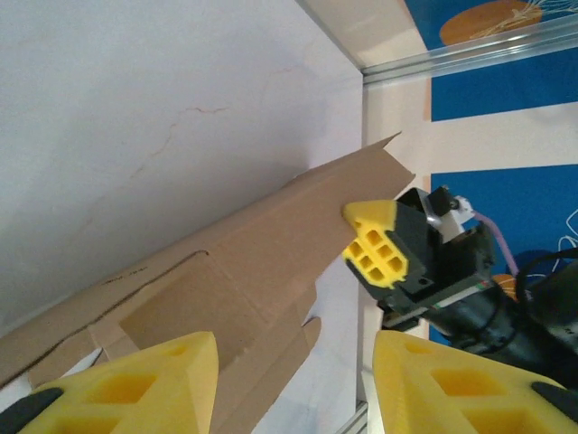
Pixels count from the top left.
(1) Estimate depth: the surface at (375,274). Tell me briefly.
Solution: It's roughly 26.2 cm from the lens.
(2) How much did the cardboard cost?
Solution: I can't tell from the photo what the cardboard cost.
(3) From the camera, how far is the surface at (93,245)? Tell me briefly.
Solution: I'd say 27.6 cm.
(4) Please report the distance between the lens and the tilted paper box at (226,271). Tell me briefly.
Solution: Approximately 17.5 cm.
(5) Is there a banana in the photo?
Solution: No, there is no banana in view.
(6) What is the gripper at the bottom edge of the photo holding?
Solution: It doesn't appear to be holding anything, as its two yellow fingers are spread apart with a gap between them.
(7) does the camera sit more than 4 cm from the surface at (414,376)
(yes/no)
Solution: Yes.
